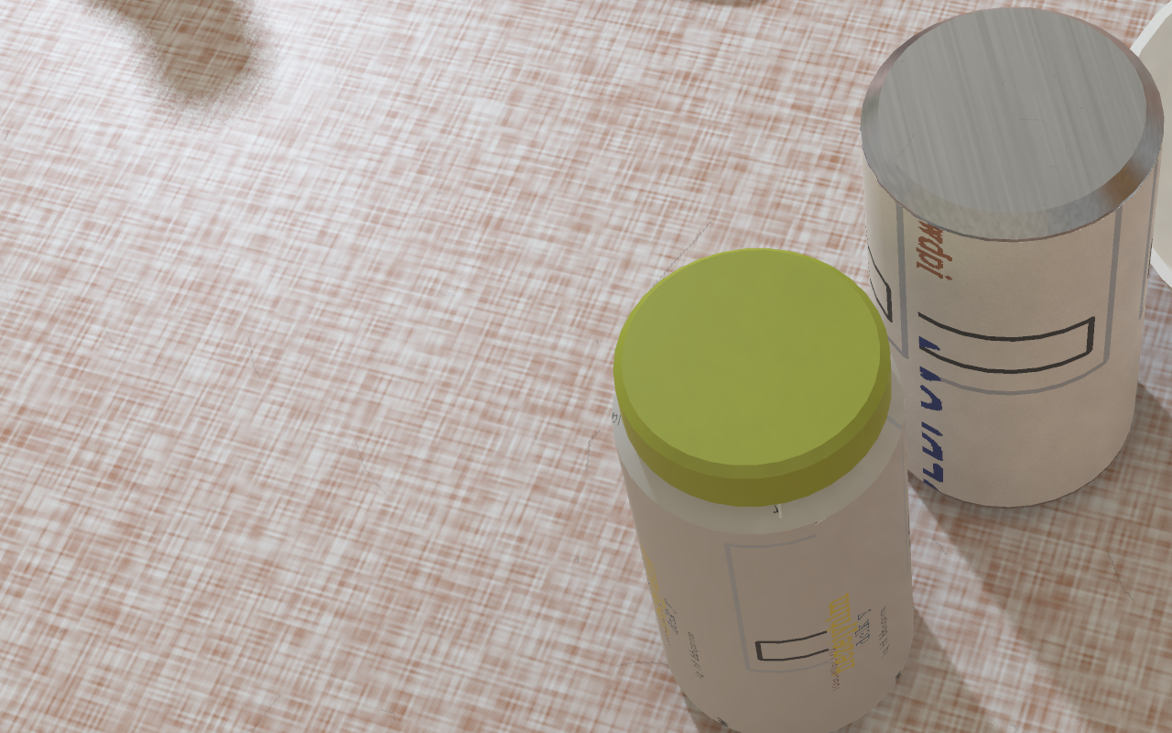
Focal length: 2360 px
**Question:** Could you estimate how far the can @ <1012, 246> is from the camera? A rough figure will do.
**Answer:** 50 cm

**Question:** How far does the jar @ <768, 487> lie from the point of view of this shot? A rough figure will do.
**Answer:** 47 cm

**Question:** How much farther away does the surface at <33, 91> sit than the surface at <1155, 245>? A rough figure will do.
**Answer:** 13 cm

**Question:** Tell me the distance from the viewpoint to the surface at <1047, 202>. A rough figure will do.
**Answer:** 50 cm

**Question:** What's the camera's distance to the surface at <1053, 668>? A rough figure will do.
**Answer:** 57 cm

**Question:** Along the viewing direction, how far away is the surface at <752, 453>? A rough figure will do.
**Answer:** 47 cm

